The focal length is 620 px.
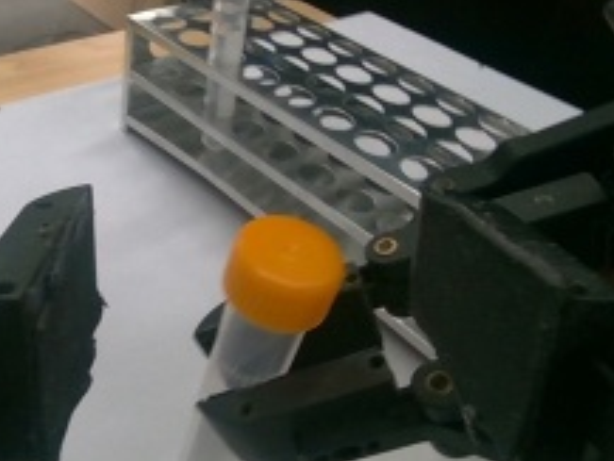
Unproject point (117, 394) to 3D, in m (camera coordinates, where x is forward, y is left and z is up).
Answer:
(0.228, 0.073, -0.063)

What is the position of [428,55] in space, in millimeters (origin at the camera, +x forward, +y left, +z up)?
(565, -103, 154)

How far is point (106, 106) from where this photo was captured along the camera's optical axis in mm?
382

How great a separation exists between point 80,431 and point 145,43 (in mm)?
221

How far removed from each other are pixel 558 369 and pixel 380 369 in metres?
0.046

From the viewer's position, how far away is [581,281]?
2.98 inches

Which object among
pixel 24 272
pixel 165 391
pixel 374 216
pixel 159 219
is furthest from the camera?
pixel 159 219

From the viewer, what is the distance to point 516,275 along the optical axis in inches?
3.19

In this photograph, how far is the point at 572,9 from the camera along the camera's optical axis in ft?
3.423

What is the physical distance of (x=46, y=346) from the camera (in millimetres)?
73

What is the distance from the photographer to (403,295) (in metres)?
0.150

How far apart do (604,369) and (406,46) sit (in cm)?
52.8

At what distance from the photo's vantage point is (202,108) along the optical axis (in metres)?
0.324

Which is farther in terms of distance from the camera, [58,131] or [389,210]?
[58,131]

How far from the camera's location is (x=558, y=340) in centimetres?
7.5

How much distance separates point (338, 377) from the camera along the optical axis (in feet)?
0.396

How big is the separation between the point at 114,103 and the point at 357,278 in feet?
0.960

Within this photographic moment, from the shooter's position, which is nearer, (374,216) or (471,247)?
(471,247)

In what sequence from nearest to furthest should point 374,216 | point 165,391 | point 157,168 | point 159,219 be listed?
1. point 165,391
2. point 374,216
3. point 159,219
4. point 157,168

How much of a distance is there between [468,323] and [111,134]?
310mm

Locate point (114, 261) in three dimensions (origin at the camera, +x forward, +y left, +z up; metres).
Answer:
(0.280, 0.091, -0.015)

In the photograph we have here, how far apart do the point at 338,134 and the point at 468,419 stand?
175 mm

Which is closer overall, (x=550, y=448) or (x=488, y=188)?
(x=550, y=448)
